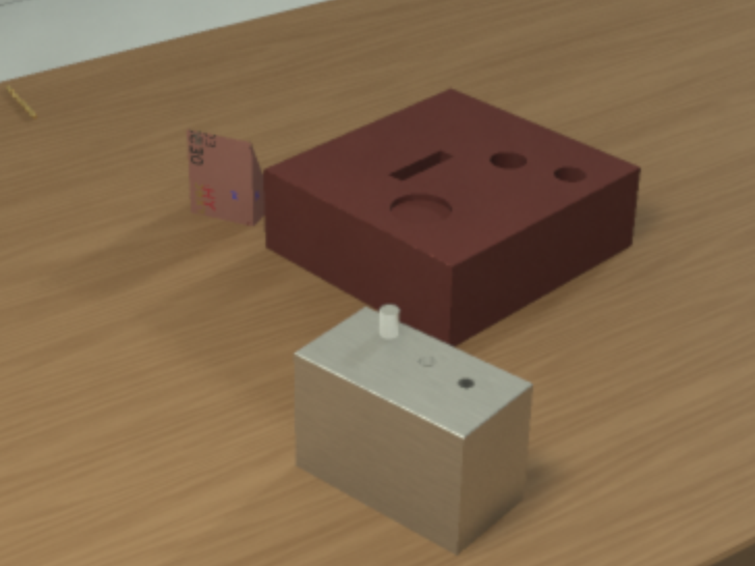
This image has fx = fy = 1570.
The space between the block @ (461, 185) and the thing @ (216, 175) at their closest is 2.5 cm.
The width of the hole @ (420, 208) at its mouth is 3.6 cm.
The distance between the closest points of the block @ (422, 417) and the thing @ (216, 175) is 21.1 cm.
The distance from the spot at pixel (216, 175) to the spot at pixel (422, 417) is 32.5 cm.
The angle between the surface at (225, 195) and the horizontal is 90 deg.
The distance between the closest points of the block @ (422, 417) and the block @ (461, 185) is 7.8 cm.
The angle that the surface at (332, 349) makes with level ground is 0 deg.
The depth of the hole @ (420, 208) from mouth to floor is 0.4 cm.
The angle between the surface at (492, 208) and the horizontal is 0 deg.
